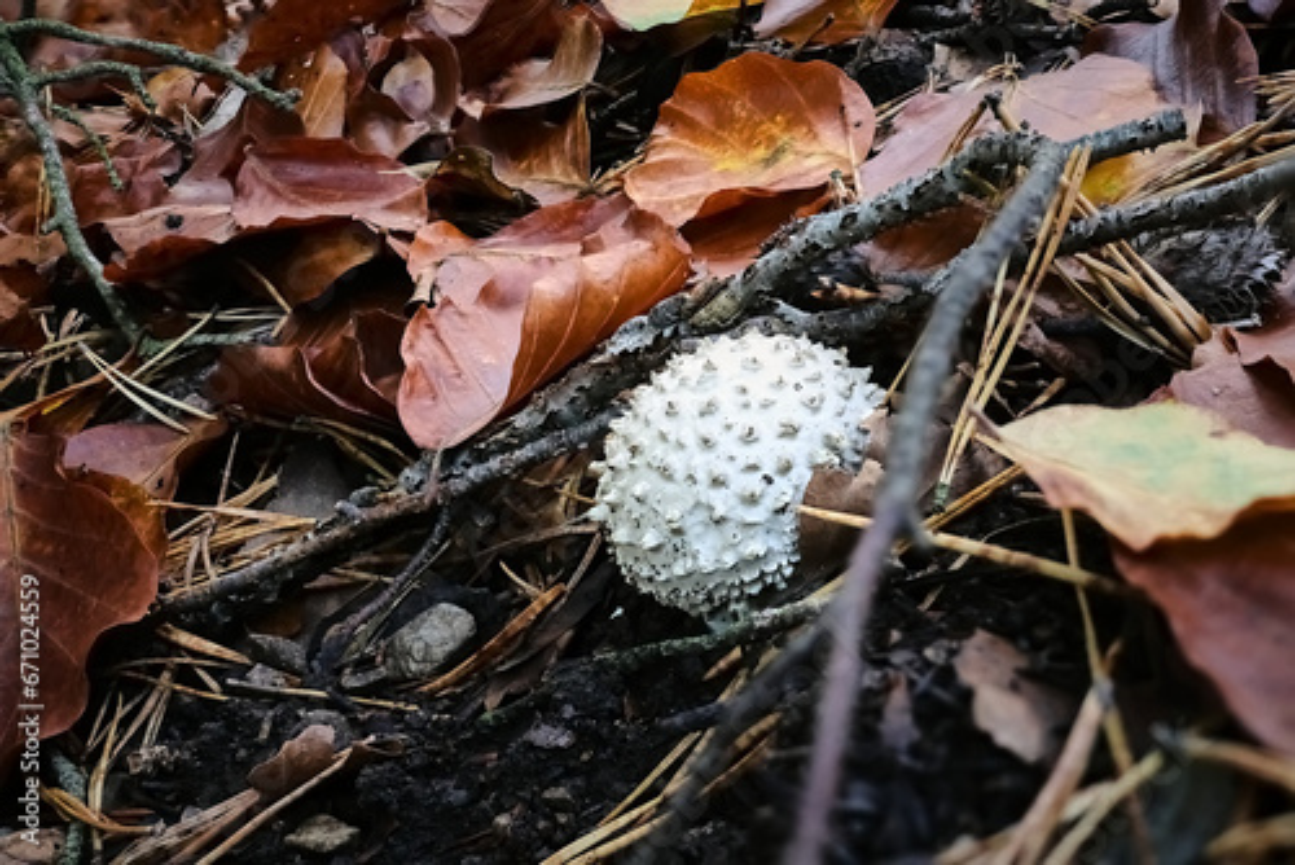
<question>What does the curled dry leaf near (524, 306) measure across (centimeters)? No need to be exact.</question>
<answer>4 cm</answer>
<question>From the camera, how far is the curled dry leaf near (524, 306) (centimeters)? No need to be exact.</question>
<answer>33 cm</answer>
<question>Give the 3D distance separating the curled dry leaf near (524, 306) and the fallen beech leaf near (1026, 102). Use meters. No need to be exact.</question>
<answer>0.12 m</answer>
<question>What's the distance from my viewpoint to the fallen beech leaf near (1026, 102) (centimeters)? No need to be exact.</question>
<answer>33 cm</answer>
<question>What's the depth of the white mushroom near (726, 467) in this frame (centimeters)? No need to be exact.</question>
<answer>29 cm</answer>
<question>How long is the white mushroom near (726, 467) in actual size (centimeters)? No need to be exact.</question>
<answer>6 cm</answer>
